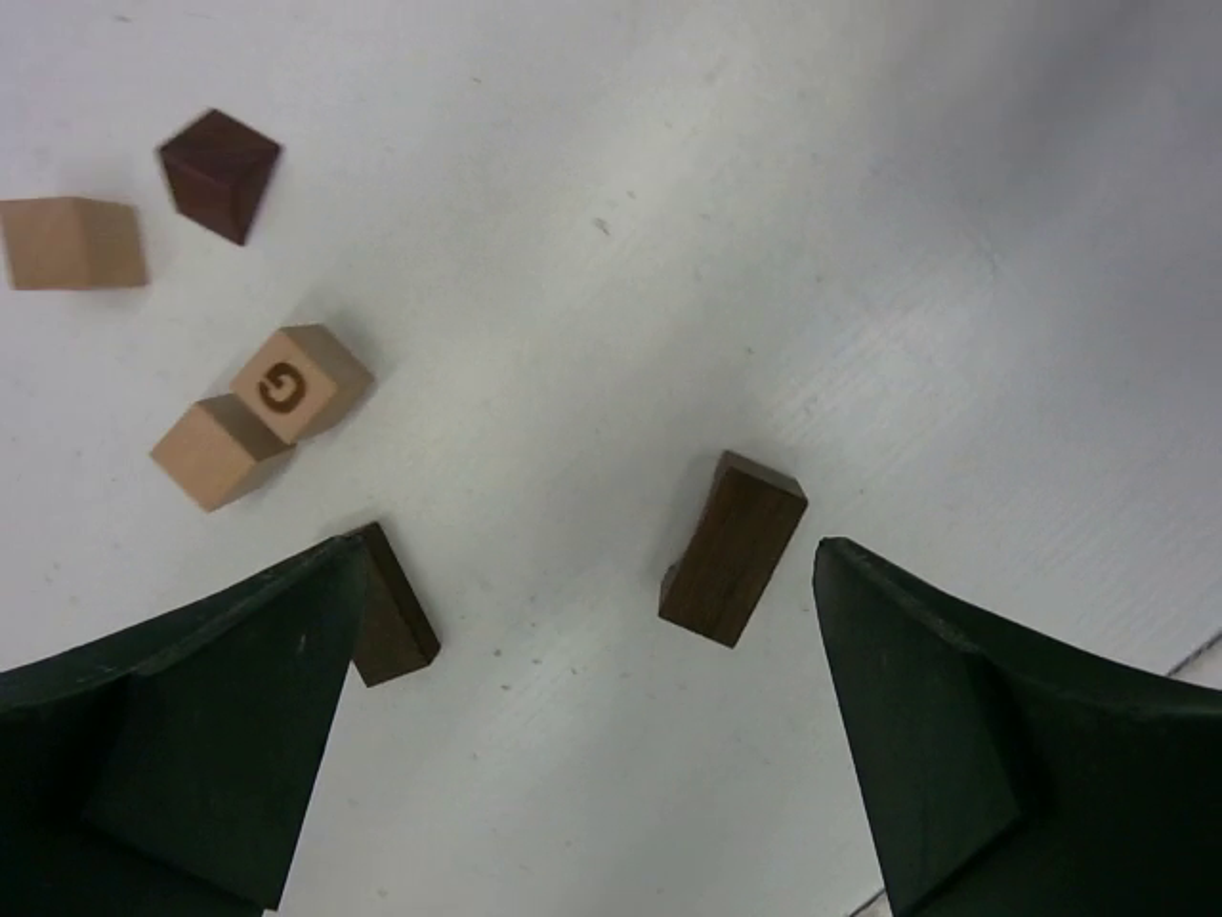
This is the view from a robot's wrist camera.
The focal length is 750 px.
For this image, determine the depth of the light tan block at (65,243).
~25.1 cm
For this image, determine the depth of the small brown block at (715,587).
~25.9 cm
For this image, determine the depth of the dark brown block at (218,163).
~25.4 cm
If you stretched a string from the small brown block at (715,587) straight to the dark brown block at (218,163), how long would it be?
~22.6 cm
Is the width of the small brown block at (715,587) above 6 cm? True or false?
False
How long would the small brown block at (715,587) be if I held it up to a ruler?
~6.2 cm
